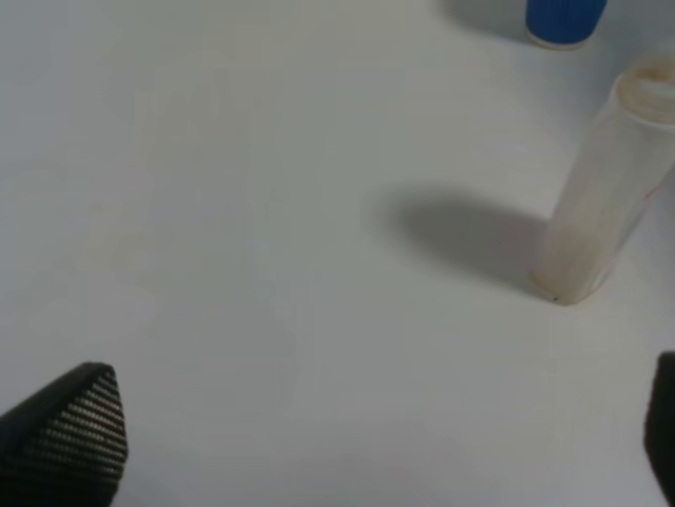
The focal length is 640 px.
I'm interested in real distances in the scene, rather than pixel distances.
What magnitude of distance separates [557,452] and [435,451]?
2.39 inches

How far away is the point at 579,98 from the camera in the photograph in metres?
0.499

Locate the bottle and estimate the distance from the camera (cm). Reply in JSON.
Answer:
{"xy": [601, 201], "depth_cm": 31.7}

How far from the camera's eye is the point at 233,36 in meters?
0.563

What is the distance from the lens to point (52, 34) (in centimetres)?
57.4

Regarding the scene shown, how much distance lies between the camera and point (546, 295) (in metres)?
0.385

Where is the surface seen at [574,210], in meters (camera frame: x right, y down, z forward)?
(0.124, -0.020, 0.337)

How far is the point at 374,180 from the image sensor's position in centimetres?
44.9

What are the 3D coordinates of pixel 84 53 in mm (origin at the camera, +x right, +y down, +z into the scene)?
(-215, -168, 554)

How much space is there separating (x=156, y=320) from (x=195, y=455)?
0.089 metres

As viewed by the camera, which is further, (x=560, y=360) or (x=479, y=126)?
(x=479, y=126)

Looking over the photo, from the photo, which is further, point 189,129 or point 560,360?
point 189,129

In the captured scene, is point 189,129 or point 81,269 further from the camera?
point 189,129

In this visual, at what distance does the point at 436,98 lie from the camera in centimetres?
50.2

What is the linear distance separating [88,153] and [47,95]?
0.278 ft

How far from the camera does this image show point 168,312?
383mm

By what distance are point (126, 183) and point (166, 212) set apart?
44 mm

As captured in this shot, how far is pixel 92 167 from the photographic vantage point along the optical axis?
18.31 inches
